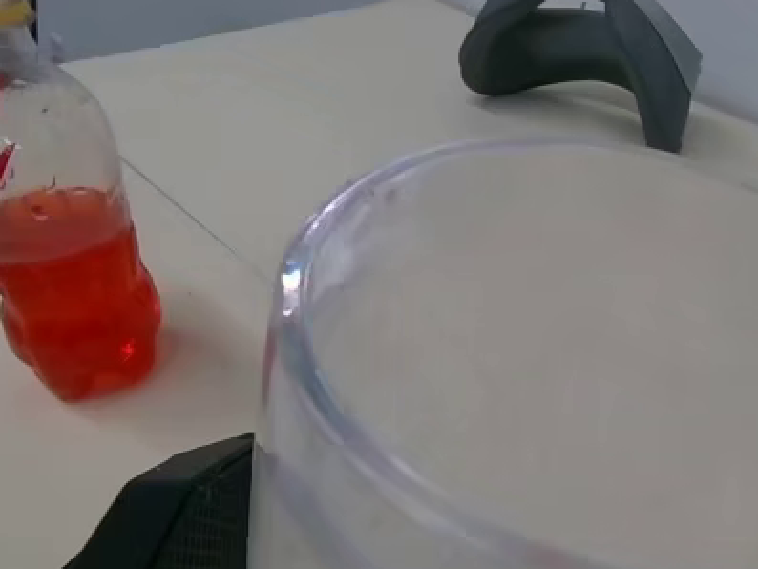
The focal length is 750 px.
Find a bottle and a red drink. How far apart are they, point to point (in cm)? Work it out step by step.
Bottle: at (18, 140), depth ≈ 23.6 cm
Red drink: at (56, 249), depth ≈ 25.8 cm
Offset in the image plane ≈ 3.1 cm
Depth offset = 25.8 - 23.6 = 2.2 cm
Straight-line distance = √(offset in the image plane² + depth offset²) = √(3.1² + 2.2²) = 3.8 cm
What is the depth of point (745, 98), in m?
0.57
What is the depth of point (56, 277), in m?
0.26
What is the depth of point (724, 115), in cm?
57.5
